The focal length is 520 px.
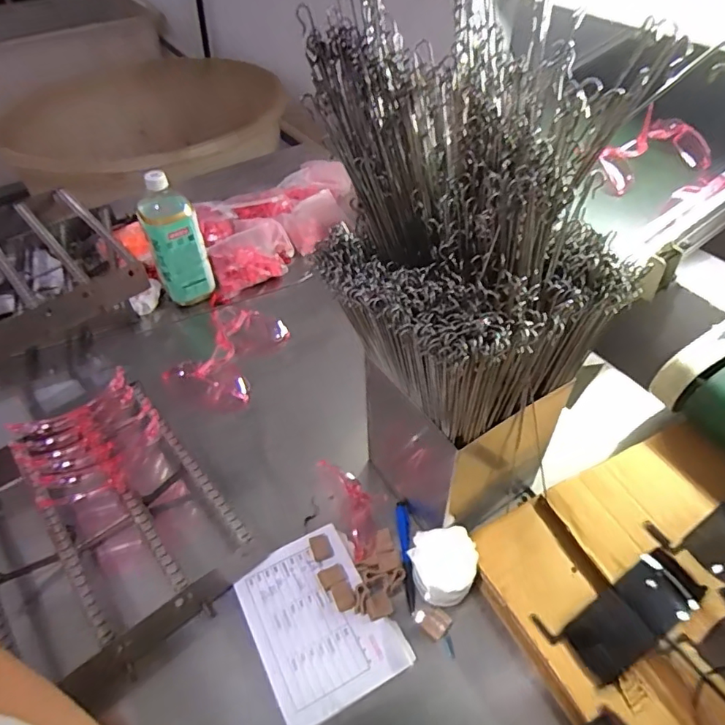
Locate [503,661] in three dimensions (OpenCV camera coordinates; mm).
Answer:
(145, 309, 535)

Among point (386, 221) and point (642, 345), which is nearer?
point (386, 221)

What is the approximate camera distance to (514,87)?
0.354m

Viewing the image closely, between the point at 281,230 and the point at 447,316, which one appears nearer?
the point at 447,316

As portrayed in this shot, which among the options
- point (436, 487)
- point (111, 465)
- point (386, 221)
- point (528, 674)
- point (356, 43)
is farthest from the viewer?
point (436, 487)

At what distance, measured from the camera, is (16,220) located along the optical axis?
938 millimetres

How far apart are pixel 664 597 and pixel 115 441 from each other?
682mm

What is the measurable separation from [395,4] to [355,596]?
46.12 inches

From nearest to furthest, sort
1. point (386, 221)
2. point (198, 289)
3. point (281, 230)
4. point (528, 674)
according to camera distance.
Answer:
point (386, 221), point (528, 674), point (198, 289), point (281, 230)

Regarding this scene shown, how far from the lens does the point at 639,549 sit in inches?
21.73

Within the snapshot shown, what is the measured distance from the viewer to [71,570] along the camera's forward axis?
20.88 inches

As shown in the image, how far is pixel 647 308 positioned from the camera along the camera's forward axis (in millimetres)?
897

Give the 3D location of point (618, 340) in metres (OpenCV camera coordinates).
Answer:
(0.469, -0.039, 0.948)

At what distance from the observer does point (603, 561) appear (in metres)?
0.543

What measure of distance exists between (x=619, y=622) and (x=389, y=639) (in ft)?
0.852

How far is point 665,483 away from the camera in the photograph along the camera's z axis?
61.0 centimetres

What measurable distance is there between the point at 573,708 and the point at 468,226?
0.441 meters

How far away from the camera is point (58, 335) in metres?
0.837

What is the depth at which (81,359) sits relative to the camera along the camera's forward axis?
34.51 inches

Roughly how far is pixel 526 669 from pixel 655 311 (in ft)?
2.106

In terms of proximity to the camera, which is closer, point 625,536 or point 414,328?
point 414,328

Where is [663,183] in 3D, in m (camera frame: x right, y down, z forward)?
(0.480, -0.284, 0.825)

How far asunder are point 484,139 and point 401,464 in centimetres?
42.5
